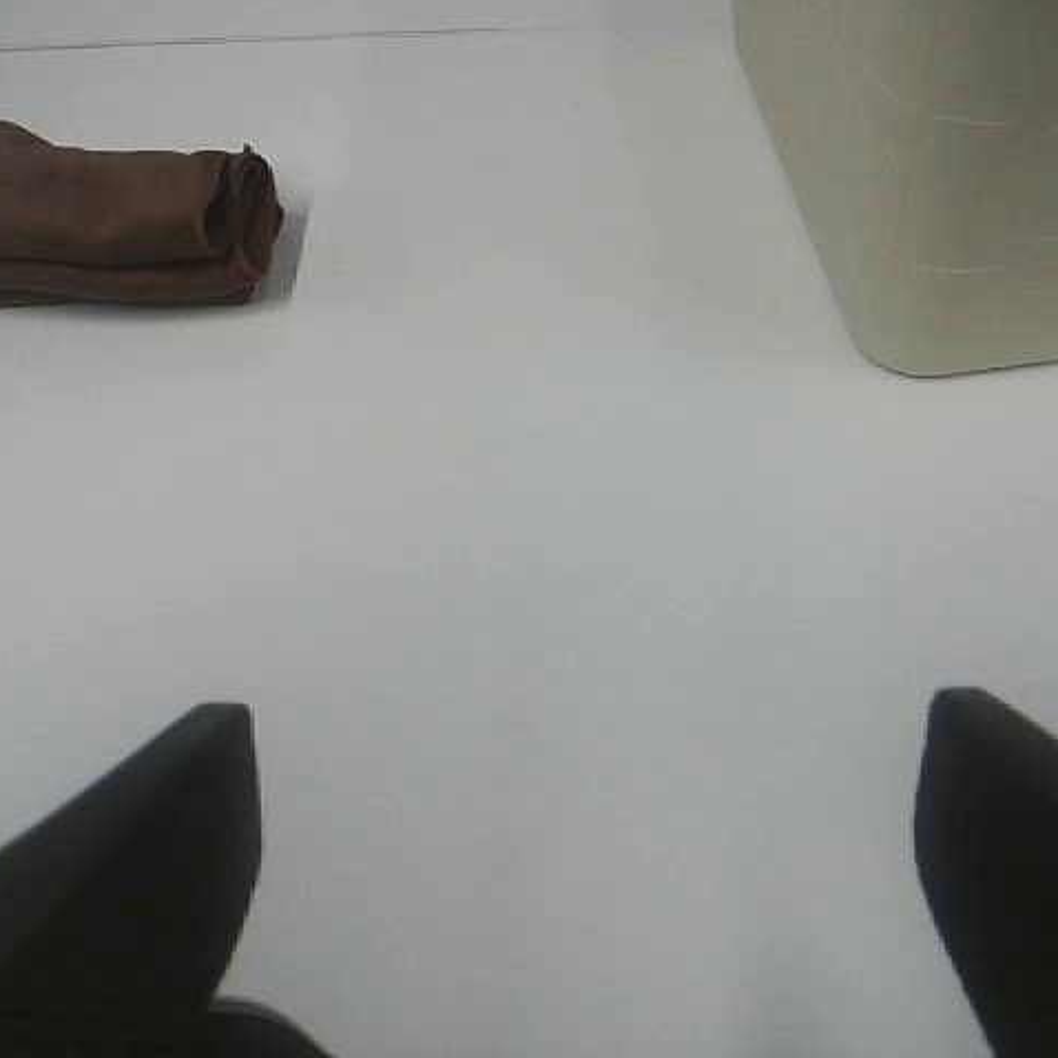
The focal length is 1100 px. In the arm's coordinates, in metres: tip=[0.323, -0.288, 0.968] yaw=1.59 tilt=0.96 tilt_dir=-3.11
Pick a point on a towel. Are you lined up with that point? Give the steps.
Towel: pixel (96, 218)
Where the gripper would land if it went straight down: below the image
Gap right in the image ~ -0.207 m
Gap up in the image ~ 0.329 m
Image right, in the arm's axes = (cos(yaw), sin(yaw)) = (cos(1.59), sin(1.59)) = (-0.019, 1.000)
Image up, in the arm's axes = (-sin(yaw), cos(yaw)) = (-1.000, -0.019)
Move = gap right * image right + gap up * image up = -0.207 * (-0.019, 1.000) + 0.329 * (-1.000, -0.019) = (-0.325, -0.213) m
Goal = tip + move = (0.323, -0.288) + (-0.325, -0.213) = (-0.002, -0.501) m
Distance to move = sqrt((-0.325)**2 + (-0.213)**2) = 0.389 m
Lined up (within 0.02 m)? 0.389 >= 0.02, so no
